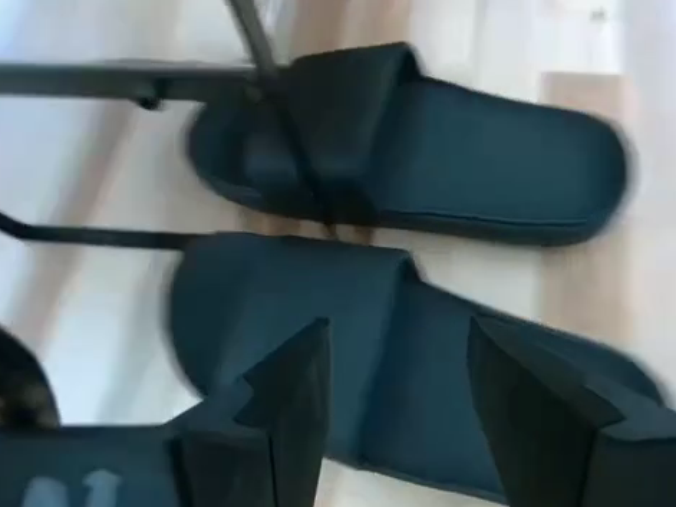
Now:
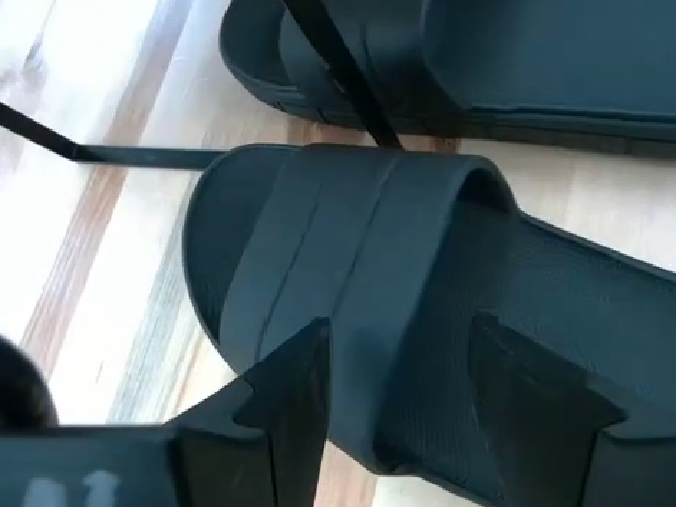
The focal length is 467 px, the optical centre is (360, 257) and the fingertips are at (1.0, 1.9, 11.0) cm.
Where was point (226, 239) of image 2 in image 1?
[207, 310]
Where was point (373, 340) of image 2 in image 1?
[347, 375]
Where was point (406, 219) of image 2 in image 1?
[360, 293]
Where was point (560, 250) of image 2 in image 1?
[455, 306]
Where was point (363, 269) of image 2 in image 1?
[337, 324]
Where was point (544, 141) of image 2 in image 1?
[432, 230]
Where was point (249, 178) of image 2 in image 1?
[222, 261]
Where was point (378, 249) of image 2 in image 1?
[343, 313]
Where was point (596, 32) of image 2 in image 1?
[463, 163]
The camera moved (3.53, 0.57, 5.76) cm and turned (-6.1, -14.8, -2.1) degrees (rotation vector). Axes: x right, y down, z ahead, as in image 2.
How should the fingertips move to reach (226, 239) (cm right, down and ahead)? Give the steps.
In image 1: (207, 310)
Lens distortion: small
Corrected for the turn = (207, 310) rotated by (6.1, 14.8, 2.1) degrees = (332, 255)
Shift in x = 332 - 226 = 106 px
Pixels from centre = 332 - 360 = -28 px
Depth = (focal length * move right - pixels from centre * move ahead) / shift = (467 * 3.53 - (-28) * 5.76) / 106 = (1648.51 - (-161.28)) / 106 = 1809.79 / 106 = 17.1 cm
Right of the camera = (x - centre x) * depth / focal length = (226 - 360) * 17.1 / 467 = -4.9 cm
Down from the camera = (y - centre y) * depth / focal length = (239 - 257) * 17.1 / 467 = -0.7 cm
From the fingertips = (right, down, depth) - fingertips = (-4.9, -0.7, 17.1) - (1.0, 1.9, 11.0) = (-5.9, -2.6, 6.1) cm
Between the fingers? no
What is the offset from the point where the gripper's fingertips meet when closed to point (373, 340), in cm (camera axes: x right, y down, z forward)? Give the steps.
In image 1: (347, 375)
Lens distortion: small
Corrected for the turn = (347, 375) rotated by (6.1, 14.8, 2.1) degrees = (465, 327)
Shift in x = 465 - 373 = 92 px
Pixels from centre = 465 - 360 = 105 px
Depth = (focal length * move right - pixels from centre * move ahead) / shift = (467 * 3.53 - 105 * 5.76) / 92 = (1648.51 - 604.8) / 92 = 1043.71 / 92 = 11.3 cm
Right of the camera = (x - centre x) * depth / focal length = (373 - 360) * 11.3 / 467 = 0.3 cm
Down from the camera = (y - centre y) * depth / focal length = (340 - 257) * 11.3 / 467 = 2.0 cm
From the fingertips = (right, down, depth) - fingertips = (0.3, 2.0, 11.3) - (1.0, 1.9, 11.0) = (-0.7, 0.1, 0.3) cm
Between the fingers? yes
